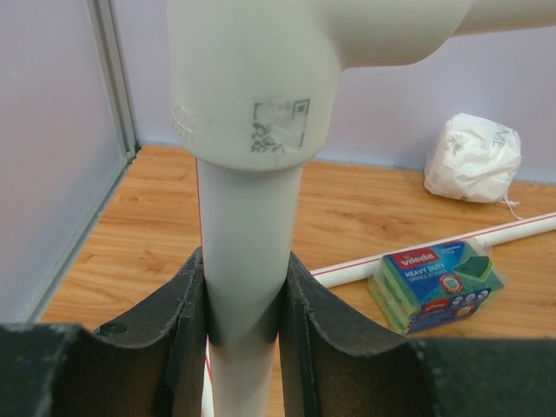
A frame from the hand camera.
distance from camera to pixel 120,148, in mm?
689mm
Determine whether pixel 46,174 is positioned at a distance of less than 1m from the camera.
Yes
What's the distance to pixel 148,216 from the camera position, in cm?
55.2cm
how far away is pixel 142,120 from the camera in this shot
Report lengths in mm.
695mm
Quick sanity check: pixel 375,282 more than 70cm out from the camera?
No
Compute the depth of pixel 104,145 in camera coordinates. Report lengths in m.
0.635m
